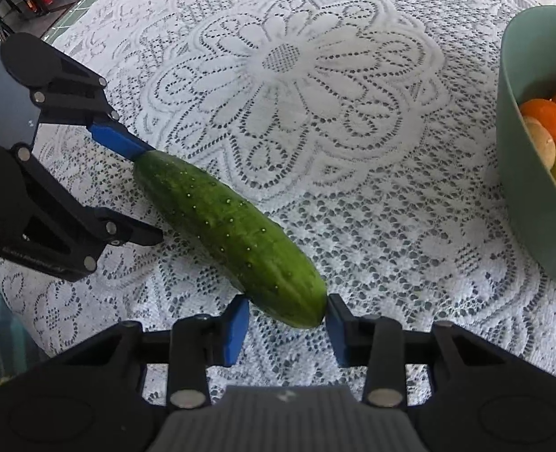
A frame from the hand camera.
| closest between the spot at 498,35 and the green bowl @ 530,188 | The green bowl @ 530,188. |
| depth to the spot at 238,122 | 0.23 metres. |
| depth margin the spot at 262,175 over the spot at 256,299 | 0.08 metres. |
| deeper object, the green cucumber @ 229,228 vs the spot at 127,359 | The green cucumber @ 229,228. |
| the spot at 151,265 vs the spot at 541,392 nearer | The spot at 541,392. |
